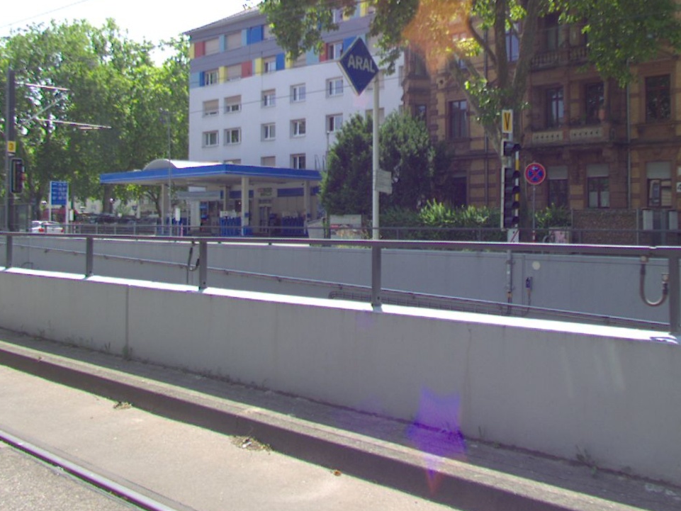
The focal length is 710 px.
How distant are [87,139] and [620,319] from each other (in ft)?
222

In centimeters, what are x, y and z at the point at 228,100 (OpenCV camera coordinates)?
(-1015, -1377, 6370)

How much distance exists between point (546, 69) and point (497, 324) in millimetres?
21899

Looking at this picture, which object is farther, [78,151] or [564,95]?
[78,151]

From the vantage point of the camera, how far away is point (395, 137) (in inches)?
1295

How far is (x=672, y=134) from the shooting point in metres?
29.5

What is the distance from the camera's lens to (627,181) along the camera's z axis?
30814mm

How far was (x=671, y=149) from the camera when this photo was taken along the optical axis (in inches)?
1161

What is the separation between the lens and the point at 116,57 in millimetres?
74436

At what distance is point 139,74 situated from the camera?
233ft

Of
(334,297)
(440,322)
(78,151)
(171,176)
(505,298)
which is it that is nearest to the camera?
(505,298)

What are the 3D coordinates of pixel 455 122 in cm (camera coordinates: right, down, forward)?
(616, -694, 3728)

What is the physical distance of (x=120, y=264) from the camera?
71.7ft

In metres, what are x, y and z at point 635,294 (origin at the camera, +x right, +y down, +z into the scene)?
(4.76, 0.61, 11.39)

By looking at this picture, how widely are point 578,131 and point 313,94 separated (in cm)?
2909

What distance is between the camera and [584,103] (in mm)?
31924

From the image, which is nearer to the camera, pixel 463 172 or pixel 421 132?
pixel 421 132

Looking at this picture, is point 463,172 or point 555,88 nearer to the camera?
point 555,88

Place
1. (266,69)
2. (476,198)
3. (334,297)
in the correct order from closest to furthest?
(334,297)
(476,198)
(266,69)

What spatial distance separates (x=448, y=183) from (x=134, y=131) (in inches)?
1837

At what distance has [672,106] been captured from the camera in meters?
34.7

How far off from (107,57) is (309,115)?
34.1 m

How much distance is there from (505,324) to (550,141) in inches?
824
